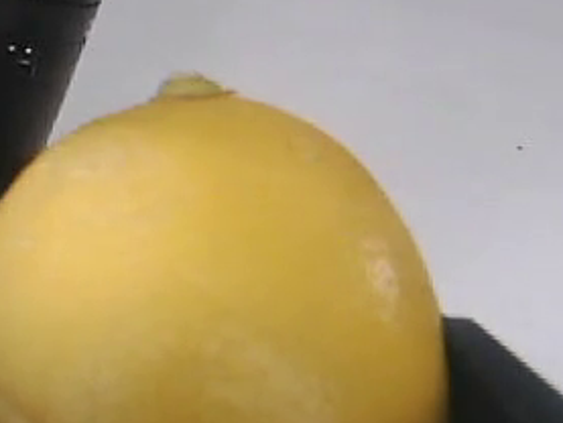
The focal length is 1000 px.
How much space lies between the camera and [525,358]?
1.408ft

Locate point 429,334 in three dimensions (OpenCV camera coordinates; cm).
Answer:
(1.5, 1.2, 10.6)

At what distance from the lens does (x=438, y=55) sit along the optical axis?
0.584 meters

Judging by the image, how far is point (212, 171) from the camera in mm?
101

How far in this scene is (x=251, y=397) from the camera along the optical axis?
0.092 m

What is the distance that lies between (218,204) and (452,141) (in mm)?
440

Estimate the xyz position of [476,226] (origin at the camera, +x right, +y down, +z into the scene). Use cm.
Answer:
(9.0, 0.6, 48.2)

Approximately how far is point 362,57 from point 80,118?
0.170 meters

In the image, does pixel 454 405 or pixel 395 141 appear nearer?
pixel 454 405

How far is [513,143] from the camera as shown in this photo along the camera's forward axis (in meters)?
0.532

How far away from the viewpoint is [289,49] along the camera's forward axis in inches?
22.51

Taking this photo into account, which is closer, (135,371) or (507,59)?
(135,371)

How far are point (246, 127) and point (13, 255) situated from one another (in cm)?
2.8

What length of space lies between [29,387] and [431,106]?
472 millimetres

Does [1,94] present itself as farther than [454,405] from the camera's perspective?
Yes

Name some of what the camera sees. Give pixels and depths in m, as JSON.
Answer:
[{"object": "lemon", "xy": [185, 373], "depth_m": 0.091}]

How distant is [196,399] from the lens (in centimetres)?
9.1

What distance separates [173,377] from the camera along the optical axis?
9.1 centimetres
